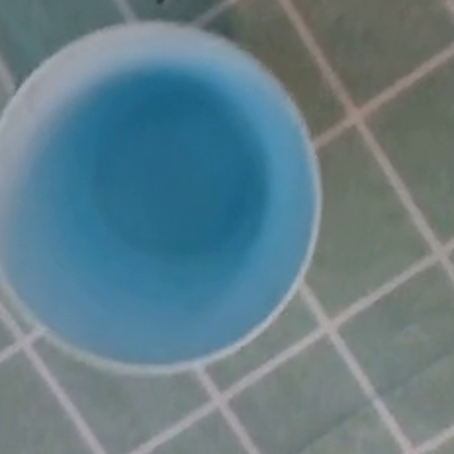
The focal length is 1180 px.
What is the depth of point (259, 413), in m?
0.368
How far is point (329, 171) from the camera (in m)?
0.359
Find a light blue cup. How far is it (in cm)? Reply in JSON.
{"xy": [151, 192], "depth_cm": 34.8}
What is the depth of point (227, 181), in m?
0.346
